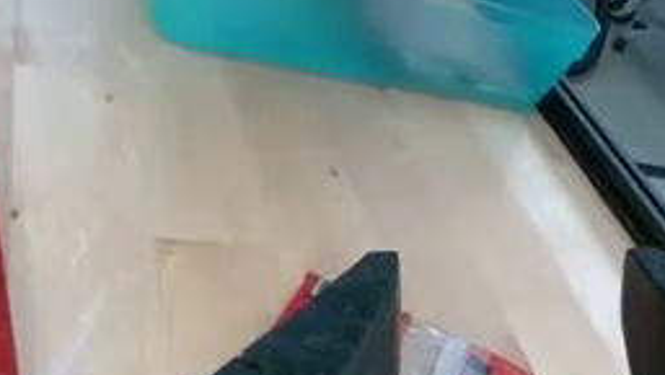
Question: Which object lies further away from the lens, the point at 358,34 or the point at 128,314?
Answer: the point at 358,34

Question: For this image, determine the depth of the point at 498,259.
Answer: 373 millimeters

Question: camera-to-point at 441,350 minus camera-to-point at 306,332?
Answer: 214 millimeters

Question: Estimate depth: the point at 195,65.
Answer: 405 millimeters

